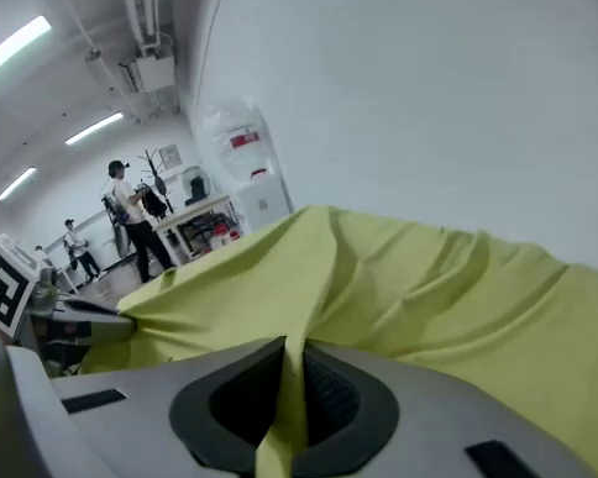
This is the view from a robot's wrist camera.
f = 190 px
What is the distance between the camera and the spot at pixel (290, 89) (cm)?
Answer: 66.4 cm.
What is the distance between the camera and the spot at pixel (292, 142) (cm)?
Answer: 84.0 cm.
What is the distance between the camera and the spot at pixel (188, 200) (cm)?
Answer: 283.9 cm.
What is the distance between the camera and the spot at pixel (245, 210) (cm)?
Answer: 102.1 cm.
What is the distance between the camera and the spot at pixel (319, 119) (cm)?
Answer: 63.0 cm.
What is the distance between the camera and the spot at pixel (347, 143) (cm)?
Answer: 57.6 cm.
